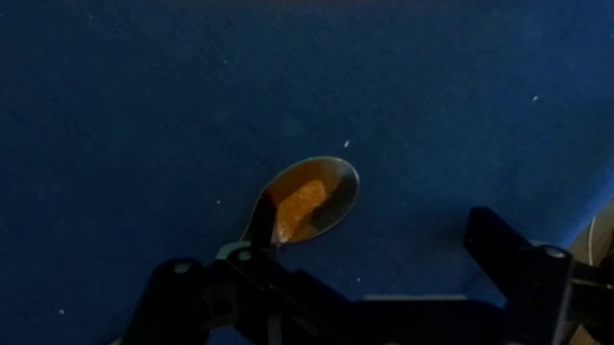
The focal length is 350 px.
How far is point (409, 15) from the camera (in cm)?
16.0
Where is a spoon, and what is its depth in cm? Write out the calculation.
Pixel: (308, 198)
Edges: (278, 173), (316, 235)
Size in the image = sqrt((316 - 278)^2 + (235 - 173)^2) = 73 px
Real size: about 3.4 cm
Depth = focal length * real size / size in the image = 350 * 3.4 / 73 = 16.3 cm
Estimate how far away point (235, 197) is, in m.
0.167
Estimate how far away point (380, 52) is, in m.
0.161
